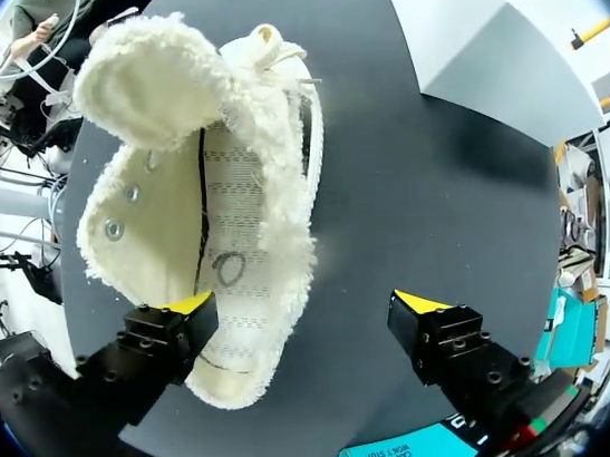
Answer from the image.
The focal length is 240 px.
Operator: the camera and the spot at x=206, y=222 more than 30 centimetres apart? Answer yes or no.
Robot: no
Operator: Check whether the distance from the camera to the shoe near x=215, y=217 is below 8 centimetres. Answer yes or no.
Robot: no
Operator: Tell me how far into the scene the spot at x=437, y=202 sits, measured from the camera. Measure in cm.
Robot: 18.3
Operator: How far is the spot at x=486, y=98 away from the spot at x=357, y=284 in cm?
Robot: 23.5
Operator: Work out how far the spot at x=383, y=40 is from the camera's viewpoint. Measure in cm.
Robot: 18.4
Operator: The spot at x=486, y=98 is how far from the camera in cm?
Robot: 16.3
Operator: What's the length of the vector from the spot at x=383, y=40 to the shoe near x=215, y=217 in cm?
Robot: 24.7
